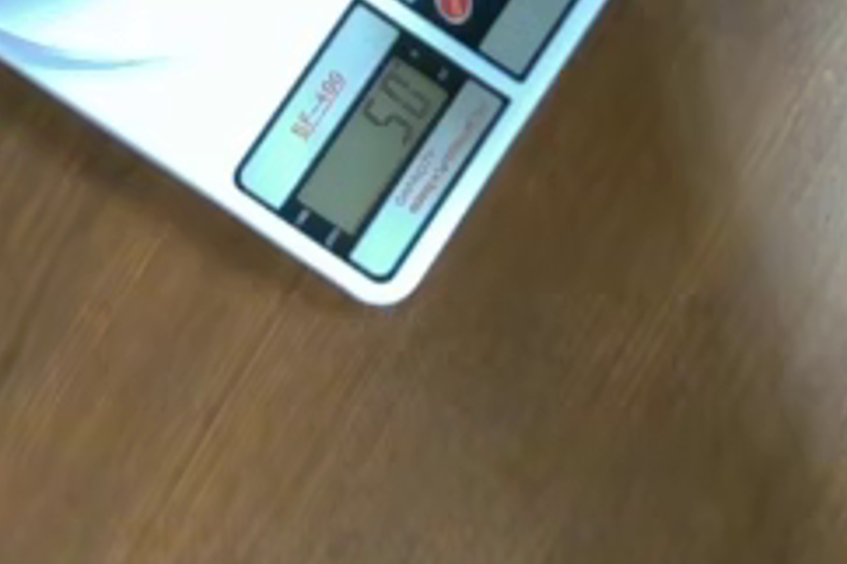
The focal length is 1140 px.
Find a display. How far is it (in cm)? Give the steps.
Pixel: (400, 106)
Endpoints: (326, 215), (423, 74)
Size in pixels = sqrt((423 - 326)^2 + (215 - 74)^2) = 171 px
Real size ≈ 5.1 cm
Distance = focal length * real size / size in pixels = 1140 * 5.1 / 171 = 34.0 cm
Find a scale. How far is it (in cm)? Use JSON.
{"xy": [323, 57], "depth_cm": 33.8}
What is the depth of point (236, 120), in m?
0.335
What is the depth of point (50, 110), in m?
0.363
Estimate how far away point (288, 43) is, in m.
0.337
